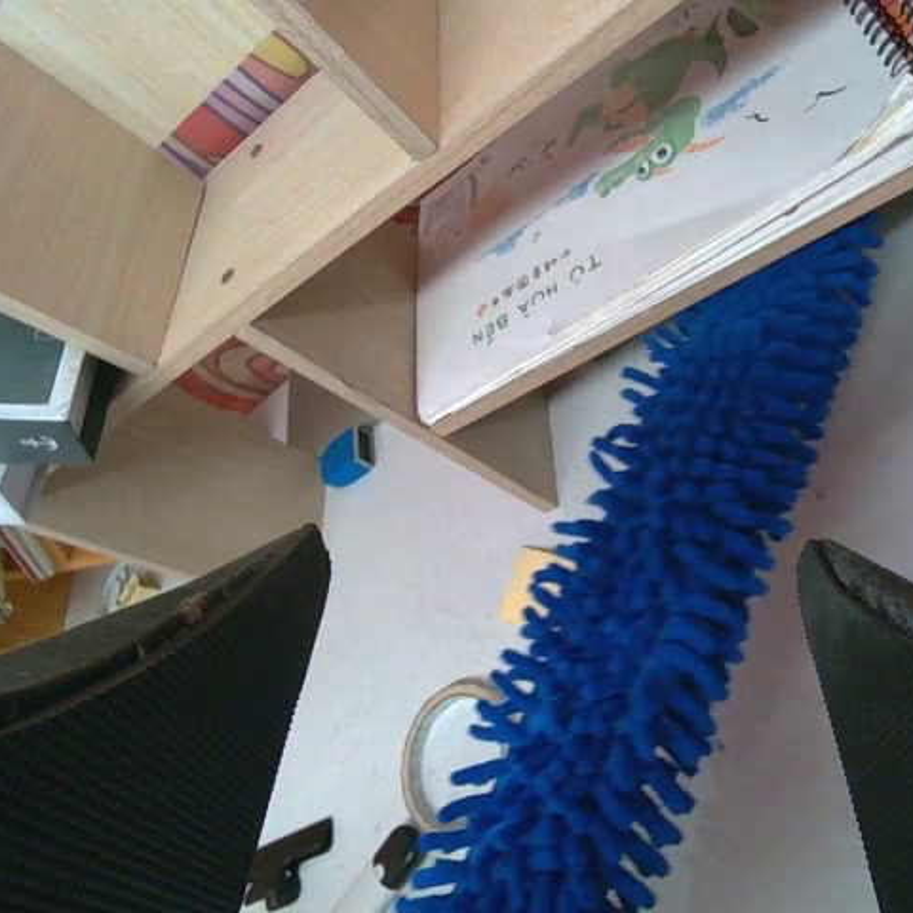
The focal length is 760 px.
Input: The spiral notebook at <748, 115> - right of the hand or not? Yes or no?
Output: yes
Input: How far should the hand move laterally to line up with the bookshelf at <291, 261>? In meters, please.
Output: Should be 0.118 meters to the left.
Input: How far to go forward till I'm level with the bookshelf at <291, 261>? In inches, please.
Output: 7.3 inches ahead.
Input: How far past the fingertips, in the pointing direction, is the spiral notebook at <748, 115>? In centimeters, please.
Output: 26.5 centimeters forward.
